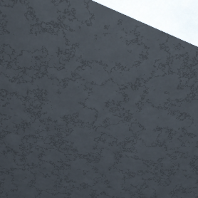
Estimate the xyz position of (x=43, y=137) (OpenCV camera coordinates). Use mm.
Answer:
(-281, 199, 1689)

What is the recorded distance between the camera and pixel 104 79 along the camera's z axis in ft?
4.70

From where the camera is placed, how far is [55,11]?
4.112ft

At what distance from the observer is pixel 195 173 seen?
1795 millimetres

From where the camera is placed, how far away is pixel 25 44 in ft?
4.44

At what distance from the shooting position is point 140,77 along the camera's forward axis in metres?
1.41

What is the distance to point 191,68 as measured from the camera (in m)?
1.36

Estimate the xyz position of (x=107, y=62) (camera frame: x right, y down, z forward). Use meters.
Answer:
(0.036, -0.156, 1.376)

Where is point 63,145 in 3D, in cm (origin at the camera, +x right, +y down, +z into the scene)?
(-18.3, 24.5, 171.6)

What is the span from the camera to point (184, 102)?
1.48 m

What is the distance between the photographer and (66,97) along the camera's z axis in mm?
1511

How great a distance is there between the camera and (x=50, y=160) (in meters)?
1.79
